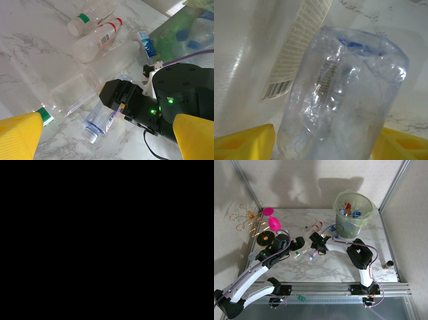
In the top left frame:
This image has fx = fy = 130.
Let me know the depth of the pale blue cap near x=90, y=135.
Options: 13.8 cm | 94.5 cm | 26.2 cm | 49.8 cm

26.2 cm

Estimate the camera's range to the blue-labelled bottle near x=142, y=40.
Options: 63.6 cm | 41.1 cm | 26.5 cm | 98.6 cm

41.1 cm

How broad is the red-labelled bottle near x=96, y=37?
Options: 9.9 cm | 1.1 cm | 4.8 cm | 2.3 cm

4.8 cm

